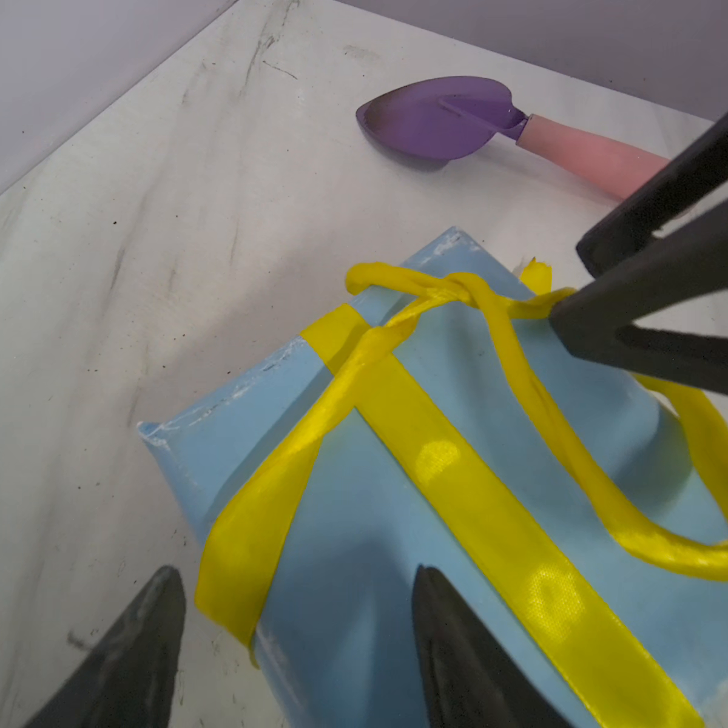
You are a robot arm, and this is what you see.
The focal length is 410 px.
If horizontal pixel positions are counted from the image's left edge, is the pink handle's value larger or smaller than the gripper's?
=> Larger
If we cropped this photo down to only its left half, would the pink handle still be in it?
=> No
